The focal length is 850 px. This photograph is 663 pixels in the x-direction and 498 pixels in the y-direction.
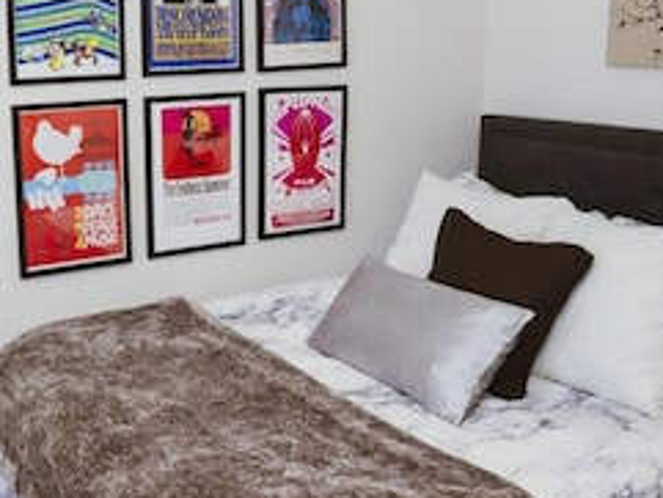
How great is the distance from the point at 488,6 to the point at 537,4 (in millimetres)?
235

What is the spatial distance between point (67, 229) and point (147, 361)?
55 centimetres

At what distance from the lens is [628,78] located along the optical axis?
3045 mm

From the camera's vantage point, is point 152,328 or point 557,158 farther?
point 557,158

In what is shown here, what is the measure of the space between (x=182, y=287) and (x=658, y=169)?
1.54 m

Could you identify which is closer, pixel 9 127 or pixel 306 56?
pixel 9 127

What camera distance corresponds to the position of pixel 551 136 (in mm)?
3177

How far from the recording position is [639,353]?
2226mm

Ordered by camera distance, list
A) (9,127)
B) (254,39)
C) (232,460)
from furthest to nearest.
(254,39) > (9,127) > (232,460)

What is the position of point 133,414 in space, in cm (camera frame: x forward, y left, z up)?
(200, 47, -39)

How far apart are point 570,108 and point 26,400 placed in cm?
216

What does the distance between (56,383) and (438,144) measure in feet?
6.17

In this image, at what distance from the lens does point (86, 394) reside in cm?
209

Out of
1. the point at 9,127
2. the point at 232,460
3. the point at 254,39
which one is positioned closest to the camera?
the point at 232,460

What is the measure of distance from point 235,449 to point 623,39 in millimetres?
1973

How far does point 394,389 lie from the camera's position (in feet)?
7.34

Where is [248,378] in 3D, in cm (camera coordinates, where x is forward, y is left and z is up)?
(222, 22, -33)

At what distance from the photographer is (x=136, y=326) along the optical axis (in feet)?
8.26

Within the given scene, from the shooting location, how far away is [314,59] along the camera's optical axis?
3000 mm

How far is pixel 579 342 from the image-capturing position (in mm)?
2316

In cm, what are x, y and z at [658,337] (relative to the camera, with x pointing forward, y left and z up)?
(224, -75, -20)

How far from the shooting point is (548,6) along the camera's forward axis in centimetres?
323
